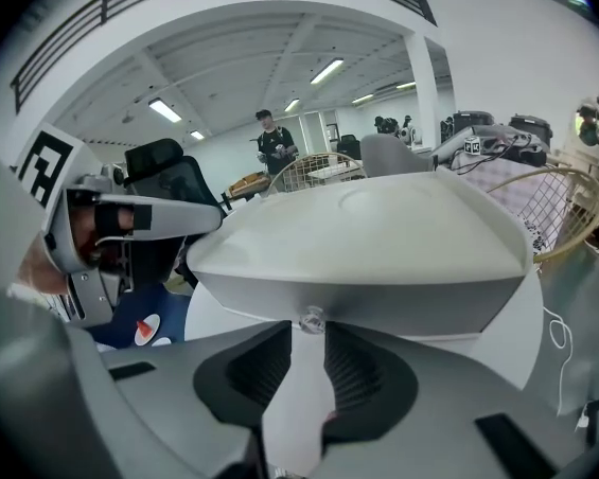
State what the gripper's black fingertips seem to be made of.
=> Rubber or soft plastic
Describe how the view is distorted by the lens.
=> Strong wide-angle fisheye curvature
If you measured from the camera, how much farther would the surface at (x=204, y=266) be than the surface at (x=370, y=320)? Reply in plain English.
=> The gap is 3.4 centimeters.
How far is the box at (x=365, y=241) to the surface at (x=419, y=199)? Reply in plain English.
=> Around 6.3 centimeters.
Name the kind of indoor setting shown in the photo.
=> A workshop or office-like room
